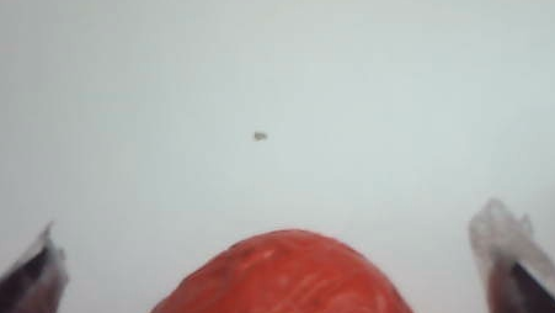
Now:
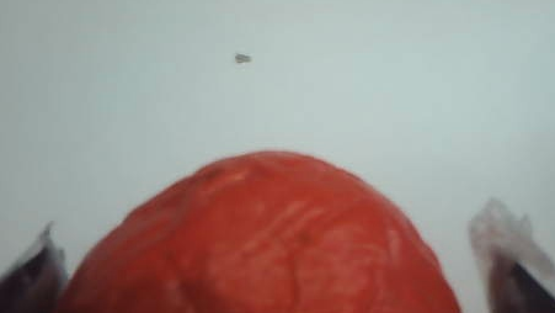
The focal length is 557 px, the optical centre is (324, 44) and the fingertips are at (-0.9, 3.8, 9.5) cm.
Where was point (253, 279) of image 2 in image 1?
out of view
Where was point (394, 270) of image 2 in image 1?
out of view
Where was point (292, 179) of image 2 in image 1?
[306, 256]
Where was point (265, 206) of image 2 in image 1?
[287, 278]
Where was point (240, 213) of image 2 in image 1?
[269, 284]
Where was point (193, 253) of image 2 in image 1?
out of view
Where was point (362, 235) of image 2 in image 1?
[357, 300]
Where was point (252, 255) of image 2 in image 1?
out of view
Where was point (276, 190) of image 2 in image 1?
[294, 265]
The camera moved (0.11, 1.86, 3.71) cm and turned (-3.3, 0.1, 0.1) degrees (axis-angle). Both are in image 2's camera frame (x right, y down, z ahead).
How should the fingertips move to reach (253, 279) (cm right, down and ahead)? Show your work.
In image 1: out of view, so can't triangulate
Depth by eye ≈ 8.0 cm
Right of the camera = (x - centre x) * depth / focal length = (253 - 324) * 8.0 / 557 = -1.0 cm
Down from the camera = (y - centre y) * depth / focal length = (279 - 44) * 8.0 / 557 = 3.4 cm
Offset = (right, down, depth) - fingertips = (-1.0, 3.4, 8.0) - (-0.9, 3.8, 9.5) = (-0.1, -0.4, -1.5) cm
If I closed now, would that point be between the fingertips? maybe
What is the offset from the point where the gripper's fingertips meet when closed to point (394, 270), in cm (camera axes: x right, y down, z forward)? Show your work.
In image 1: out of view, so can't triangulate
Depth by eye ≈ 8.8 cm
Right of the camera = (x - centre x) * depth / focal length = (394 - 324) * 8.8 / 557 = 1.1 cm
Down from the camera = (y - centre y) * depth / focal length = (270 - 44) * 8.8 / 557 = 3.6 cm
Offset = (right, down, depth) - fingertips = (1.1, 3.6, 8.8) - (-0.9, 3.8, 9.5) = (2.0, -0.2, -0.7) cm
If I closed now, would that point be between the fingertips? maybe
